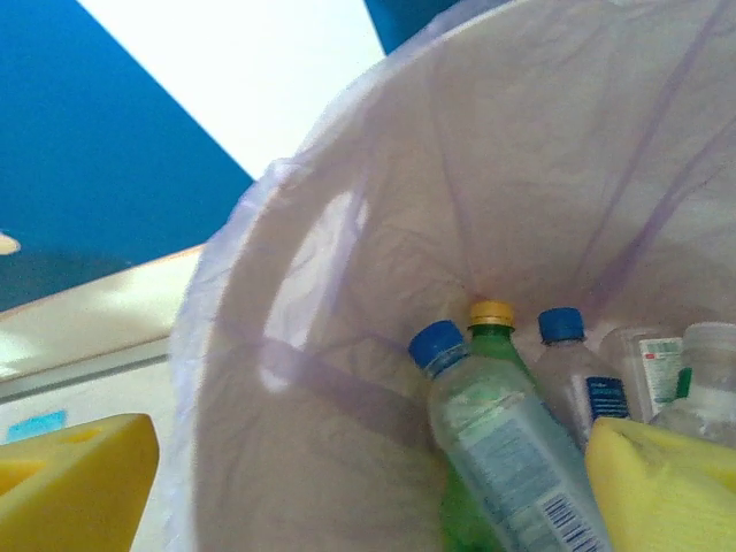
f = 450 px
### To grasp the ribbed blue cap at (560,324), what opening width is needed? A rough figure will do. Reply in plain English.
I'd estimate 3 cm.

